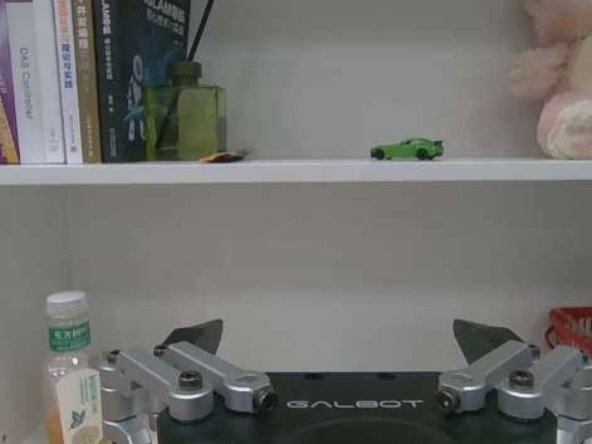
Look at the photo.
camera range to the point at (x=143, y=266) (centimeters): 75
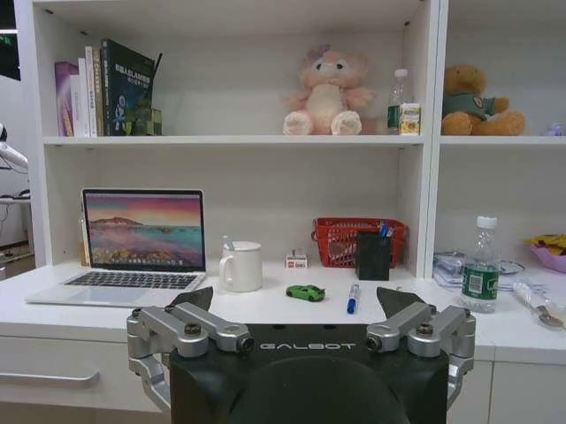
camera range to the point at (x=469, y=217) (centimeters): 105
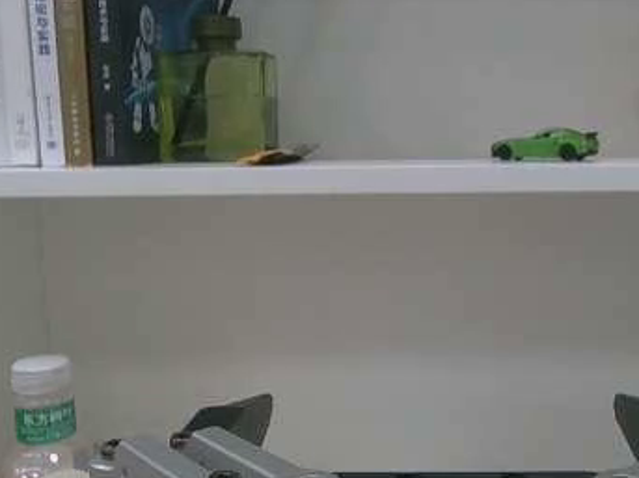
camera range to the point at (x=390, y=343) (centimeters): 74
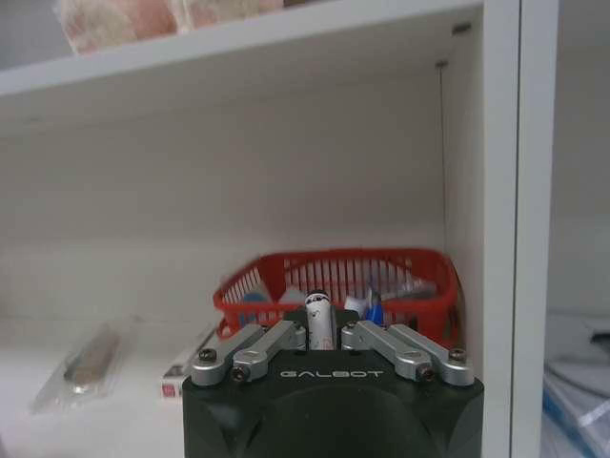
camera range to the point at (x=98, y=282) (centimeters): 64
